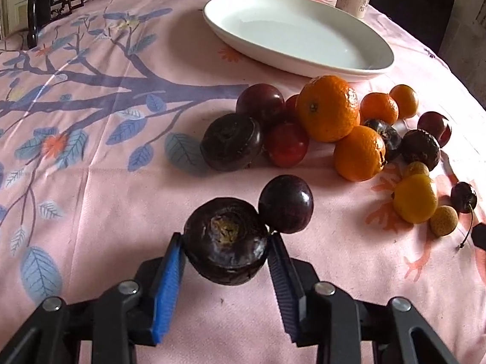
Q1. Which would turn out longer in real life, the dark wrinkled passion fruit at pixel x=224, y=235 or the small dark plum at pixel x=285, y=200?
A1. The dark wrinkled passion fruit

Q2. which direction in depth does the white oval plate at pixel x=297, y=35 travel to get to the dark wrinkled passion fruit at pixel x=224, y=235: farther from the camera or closer to it?
A2. Closer

Q3. To reach the dark wrinkled passion fruit at pixel x=224, y=235, which way would the white oval plate at pixel x=297, y=35 need to slide across the image, right or left?
A3. Left

Q4. Would getting the cherry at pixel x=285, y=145 to the white oval plate at pixel x=297, y=35 involve moving it closer to the camera or farther from the camera?
A4. Farther

Q5. Compared to the white oval plate at pixel x=297, y=35, is the dark wrinkled passion fruit at pixel x=224, y=235 down or up on screen?
A5. Down

Q6. The cherry is fixed. To meet it, should the small dark plum go farther from the camera or closer to the camera? Reply with one of those two words.
A6. Farther

Q7. In the camera image, is the cherry up or down from the white oval plate at pixel x=297, y=35?
A7. Down

